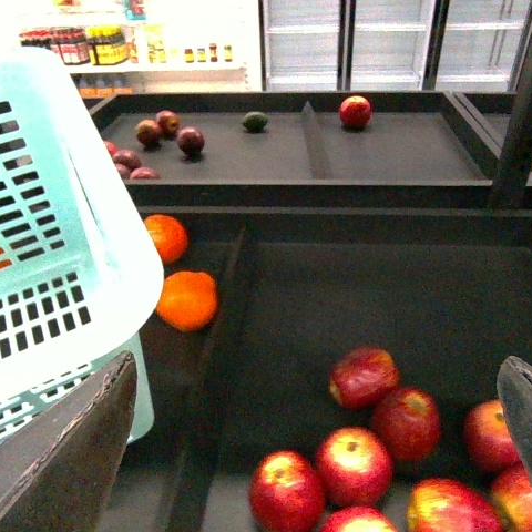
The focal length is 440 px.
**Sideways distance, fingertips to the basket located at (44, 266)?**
Left by 24.3 cm.

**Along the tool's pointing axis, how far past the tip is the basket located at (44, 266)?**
30.3 cm.

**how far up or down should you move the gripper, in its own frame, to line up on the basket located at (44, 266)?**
Down by 14.4 cm.

